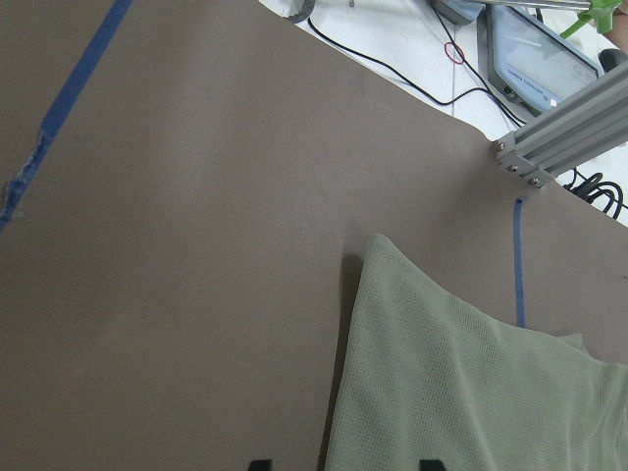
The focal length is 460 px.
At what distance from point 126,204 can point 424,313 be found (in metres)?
0.23

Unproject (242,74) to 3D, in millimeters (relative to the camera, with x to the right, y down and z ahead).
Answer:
(-55, -127, 353)

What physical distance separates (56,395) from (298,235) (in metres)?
0.17

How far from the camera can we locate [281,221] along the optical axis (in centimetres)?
32.3

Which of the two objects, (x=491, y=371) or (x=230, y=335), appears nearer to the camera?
(x=230, y=335)

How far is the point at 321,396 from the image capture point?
0.956 feet

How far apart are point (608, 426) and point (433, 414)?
0.21m

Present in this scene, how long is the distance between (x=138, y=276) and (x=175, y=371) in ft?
0.19

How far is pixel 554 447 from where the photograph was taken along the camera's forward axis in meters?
0.38

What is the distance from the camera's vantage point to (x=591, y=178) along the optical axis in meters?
0.64

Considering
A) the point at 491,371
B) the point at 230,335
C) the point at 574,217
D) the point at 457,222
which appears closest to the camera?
the point at 230,335

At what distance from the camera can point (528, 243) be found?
1.503ft

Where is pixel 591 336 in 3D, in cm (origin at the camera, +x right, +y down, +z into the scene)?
(27.8, 9.8, 45.6)

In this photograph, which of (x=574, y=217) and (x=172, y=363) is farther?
(x=574, y=217)

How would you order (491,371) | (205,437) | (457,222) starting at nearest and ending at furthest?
1. (205,437)
2. (491,371)
3. (457,222)

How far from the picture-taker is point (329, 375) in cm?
30.0

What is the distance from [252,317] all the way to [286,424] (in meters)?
0.07

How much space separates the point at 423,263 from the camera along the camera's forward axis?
14.83 inches

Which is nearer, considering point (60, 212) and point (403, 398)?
point (60, 212)

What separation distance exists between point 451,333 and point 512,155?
20.4cm

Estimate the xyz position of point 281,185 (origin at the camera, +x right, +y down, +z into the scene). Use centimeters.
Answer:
(-2.4, -3.8, 33.4)

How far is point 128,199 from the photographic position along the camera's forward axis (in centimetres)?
27.5

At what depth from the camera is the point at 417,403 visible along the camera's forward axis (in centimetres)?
32.3
